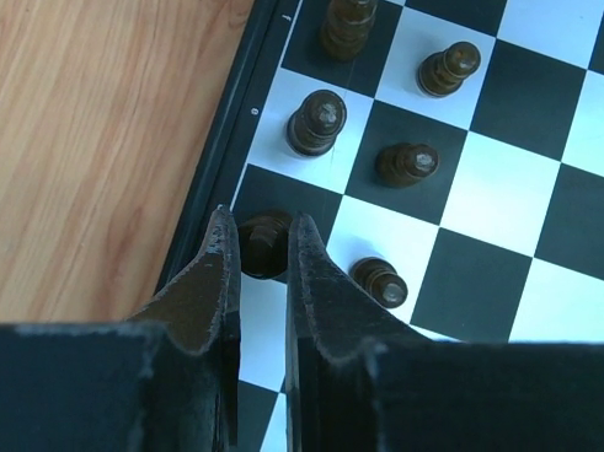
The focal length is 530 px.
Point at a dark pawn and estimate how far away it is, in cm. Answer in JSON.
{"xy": [447, 68], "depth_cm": 16.7}
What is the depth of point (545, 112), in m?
0.190
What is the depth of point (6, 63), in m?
0.205
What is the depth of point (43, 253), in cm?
20.1
